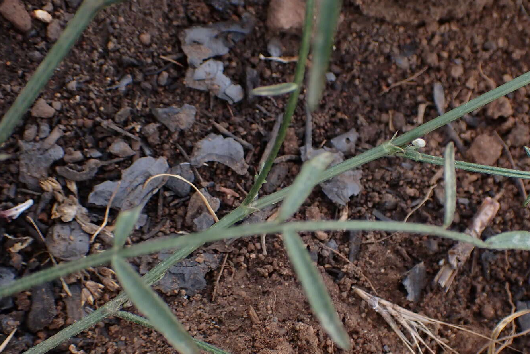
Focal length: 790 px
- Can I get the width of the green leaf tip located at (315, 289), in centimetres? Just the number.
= 0.4
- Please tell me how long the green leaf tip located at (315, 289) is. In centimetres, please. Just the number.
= 2.5
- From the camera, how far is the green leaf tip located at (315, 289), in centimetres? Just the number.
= 14.9
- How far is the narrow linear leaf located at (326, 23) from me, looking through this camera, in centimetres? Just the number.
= 13.0
